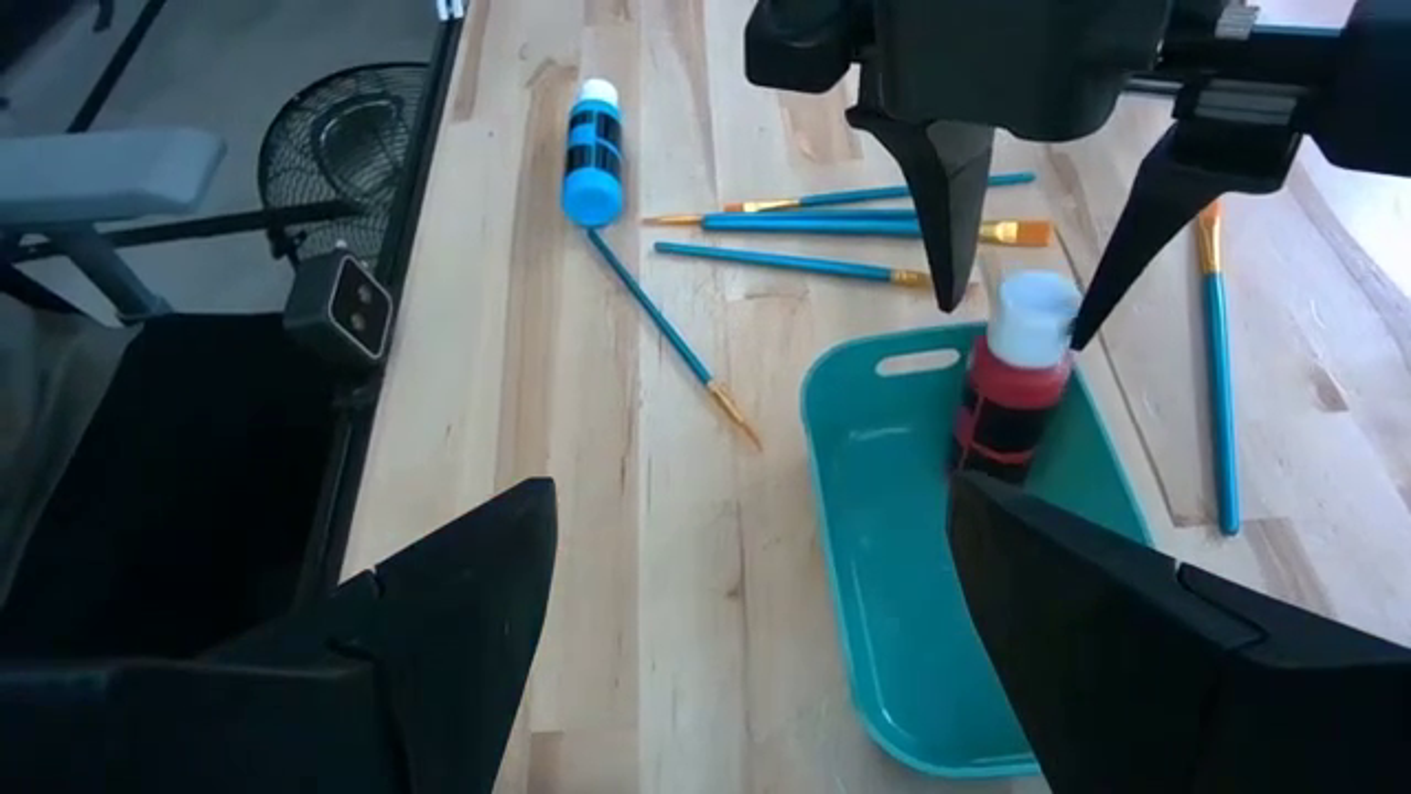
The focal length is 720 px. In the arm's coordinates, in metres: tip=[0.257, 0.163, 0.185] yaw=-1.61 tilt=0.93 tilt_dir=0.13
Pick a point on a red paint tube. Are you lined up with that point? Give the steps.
Red paint tube: at (1008, 409)
Going straight down, the gripper lands at: (837, 704)
Error right in the picture ≈ 0.069 m
Error up in the picture ≈ 0.083 m
Picture right, in the arm's axes = (cos(yaw), sin(yaw)) = (cos(-1.61), sin(-1.61)) = (-0.039, -0.999)
Picture up, in the arm's axes = (-sin(yaw), cos(yaw)) = (0.999, -0.039)
Move = error right · picture right + error up · picture up = 0.069 · (-0.039, -0.999) + 0.083 · (0.999, -0.039) = (0.080, -0.072) m
New position = tip + move = (0.257, 0.163) + (0.080, -0.072) = (0.337, 0.091) m
Distance to move = √(0.080² + (-0.072)²) = 0.108 m
Lined up (within 0.02 m)? 0.108 ≥ 0.02, so no
